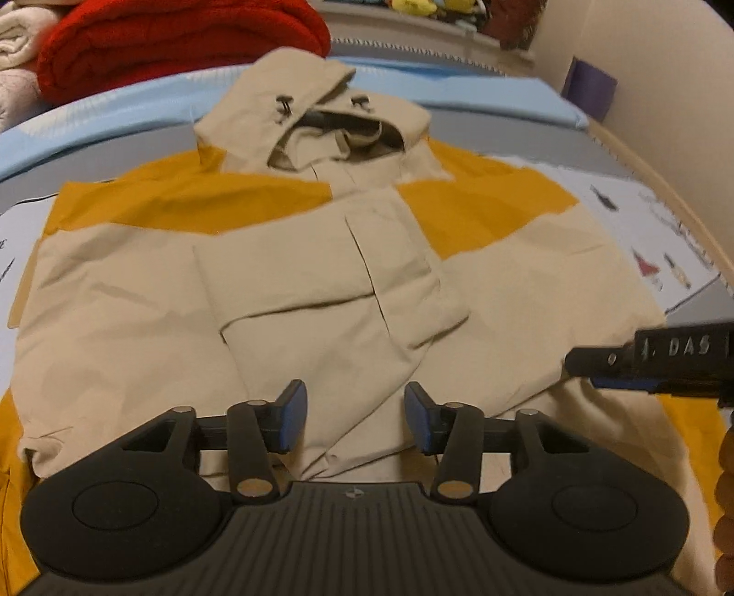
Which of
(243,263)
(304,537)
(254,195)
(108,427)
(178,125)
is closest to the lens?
(304,537)

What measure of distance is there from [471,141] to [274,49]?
396 mm

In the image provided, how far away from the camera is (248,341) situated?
18.5 centimetres

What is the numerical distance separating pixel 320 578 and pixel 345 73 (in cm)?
53.9

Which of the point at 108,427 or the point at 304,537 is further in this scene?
the point at 108,427

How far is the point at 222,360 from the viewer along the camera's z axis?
0.192m

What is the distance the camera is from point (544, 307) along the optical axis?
24.3 cm

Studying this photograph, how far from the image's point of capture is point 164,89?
0.418 metres

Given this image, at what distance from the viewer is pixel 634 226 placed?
443 millimetres

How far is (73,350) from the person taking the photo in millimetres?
162

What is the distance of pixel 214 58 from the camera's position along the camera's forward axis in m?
0.461

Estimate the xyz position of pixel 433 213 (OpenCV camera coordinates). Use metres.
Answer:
(0.064, -0.078, 0.276)

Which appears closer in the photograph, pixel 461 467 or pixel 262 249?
pixel 461 467

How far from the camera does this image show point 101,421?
0.480 feet

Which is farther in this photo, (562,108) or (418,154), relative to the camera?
(562,108)

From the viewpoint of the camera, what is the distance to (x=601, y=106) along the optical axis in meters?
0.929

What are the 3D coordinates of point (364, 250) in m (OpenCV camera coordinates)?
(0.004, -0.038, 0.228)

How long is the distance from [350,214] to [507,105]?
2.149ft

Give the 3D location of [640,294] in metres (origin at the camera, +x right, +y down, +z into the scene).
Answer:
(0.280, -0.012, 0.253)

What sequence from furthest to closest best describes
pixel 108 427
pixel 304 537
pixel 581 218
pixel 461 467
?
pixel 581 218, pixel 108 427, pixel 461 467, pixel 304 537

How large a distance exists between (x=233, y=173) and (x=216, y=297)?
0.125 metres

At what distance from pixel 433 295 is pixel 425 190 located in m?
0.123

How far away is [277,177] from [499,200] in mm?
217
